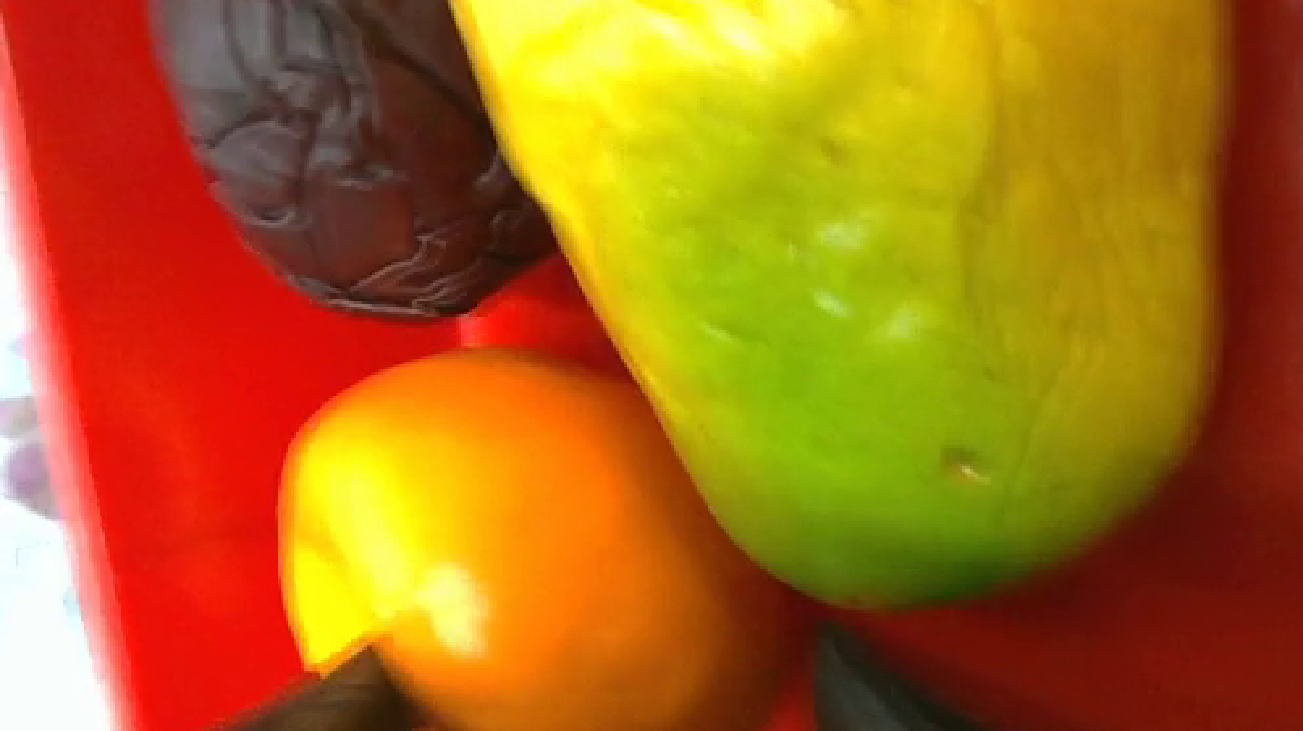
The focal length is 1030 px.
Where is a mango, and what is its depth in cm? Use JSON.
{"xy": [887, 221], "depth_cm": 7.3}
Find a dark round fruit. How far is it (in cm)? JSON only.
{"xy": [323, 90], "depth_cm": 12.1}
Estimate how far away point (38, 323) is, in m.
0.159
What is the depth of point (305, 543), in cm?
13.5
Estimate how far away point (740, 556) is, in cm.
12.3
